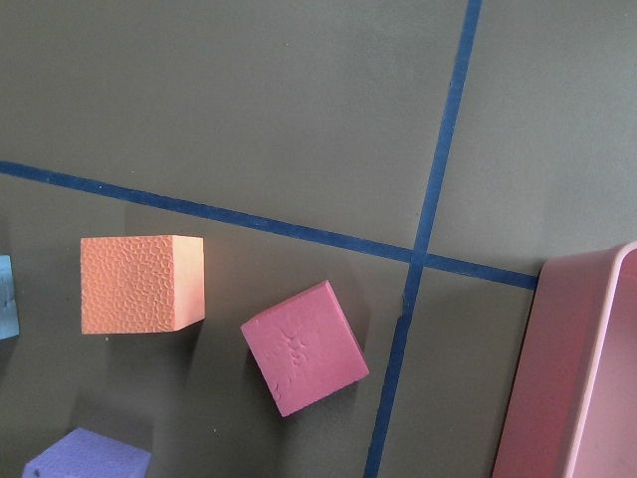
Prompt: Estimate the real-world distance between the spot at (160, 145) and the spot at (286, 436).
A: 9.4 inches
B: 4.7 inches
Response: A

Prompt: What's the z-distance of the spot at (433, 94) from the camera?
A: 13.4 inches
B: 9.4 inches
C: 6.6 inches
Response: A

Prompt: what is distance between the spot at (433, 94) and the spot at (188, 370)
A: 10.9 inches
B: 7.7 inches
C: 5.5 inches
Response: A

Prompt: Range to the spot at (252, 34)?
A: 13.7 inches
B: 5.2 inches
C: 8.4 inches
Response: A

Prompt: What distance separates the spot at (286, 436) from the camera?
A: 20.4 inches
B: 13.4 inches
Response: B

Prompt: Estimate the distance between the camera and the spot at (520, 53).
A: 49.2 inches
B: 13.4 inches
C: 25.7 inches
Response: B

